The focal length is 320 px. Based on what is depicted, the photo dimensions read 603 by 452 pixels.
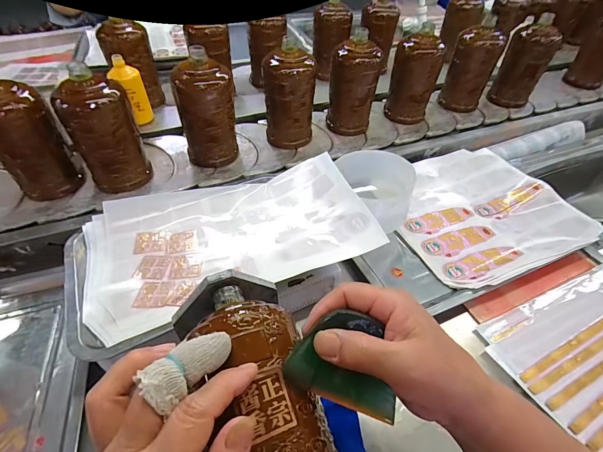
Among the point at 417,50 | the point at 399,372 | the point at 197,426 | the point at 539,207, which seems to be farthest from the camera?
the point at 417,50

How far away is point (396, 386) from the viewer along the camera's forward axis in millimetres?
199

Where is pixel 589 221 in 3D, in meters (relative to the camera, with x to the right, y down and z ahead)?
(0.436, -0.007, 0.489)

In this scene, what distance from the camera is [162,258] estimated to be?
0.399 meters

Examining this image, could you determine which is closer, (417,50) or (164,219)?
(164,219)

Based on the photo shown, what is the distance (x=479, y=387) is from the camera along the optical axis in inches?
7.83

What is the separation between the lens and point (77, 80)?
42.8 cm

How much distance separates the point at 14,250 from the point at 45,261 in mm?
37

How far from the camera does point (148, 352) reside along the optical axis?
195 mm

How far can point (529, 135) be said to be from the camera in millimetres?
711

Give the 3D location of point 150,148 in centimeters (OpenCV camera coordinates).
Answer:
(-27.7, -14.2, 59.6)

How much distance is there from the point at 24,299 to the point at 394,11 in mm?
926

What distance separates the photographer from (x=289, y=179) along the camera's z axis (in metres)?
0.485

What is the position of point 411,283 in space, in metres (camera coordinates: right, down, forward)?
(0.148, 0.077, 0.435)

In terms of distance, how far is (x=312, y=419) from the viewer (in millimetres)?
212

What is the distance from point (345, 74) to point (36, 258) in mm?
562

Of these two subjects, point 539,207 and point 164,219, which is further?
point 539,207

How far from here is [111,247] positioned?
40.6cm

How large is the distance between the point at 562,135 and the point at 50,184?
98.3cm

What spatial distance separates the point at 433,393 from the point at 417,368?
21 mm

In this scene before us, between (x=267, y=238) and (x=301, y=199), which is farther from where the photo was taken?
(x=301, y=199)

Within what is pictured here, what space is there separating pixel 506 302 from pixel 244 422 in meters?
0.377

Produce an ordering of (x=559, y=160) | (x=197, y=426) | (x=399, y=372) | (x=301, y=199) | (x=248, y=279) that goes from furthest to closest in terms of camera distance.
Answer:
(x=559, y=160) > (x=301, y=199) > (x=248, y=279) > (x=399, y=372) > (x=197, y=426)
